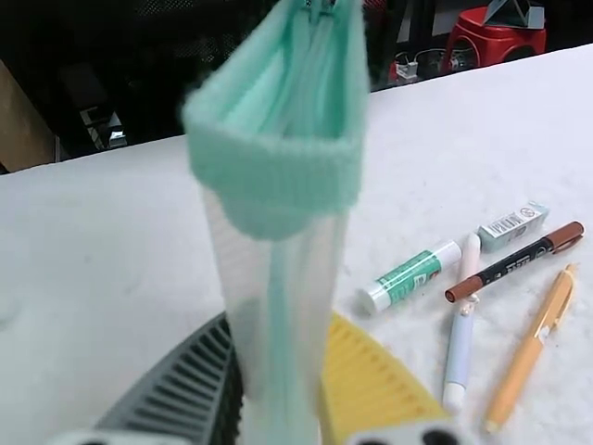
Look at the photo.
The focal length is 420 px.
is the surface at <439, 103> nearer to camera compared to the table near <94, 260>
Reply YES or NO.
NO
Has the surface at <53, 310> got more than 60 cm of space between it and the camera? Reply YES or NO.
NO
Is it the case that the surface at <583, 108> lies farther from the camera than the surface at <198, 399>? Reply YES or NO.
YES
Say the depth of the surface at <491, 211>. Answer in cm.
35.3
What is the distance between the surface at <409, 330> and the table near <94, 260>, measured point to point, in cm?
24.7
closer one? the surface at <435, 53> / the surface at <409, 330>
surface at <409, 330>
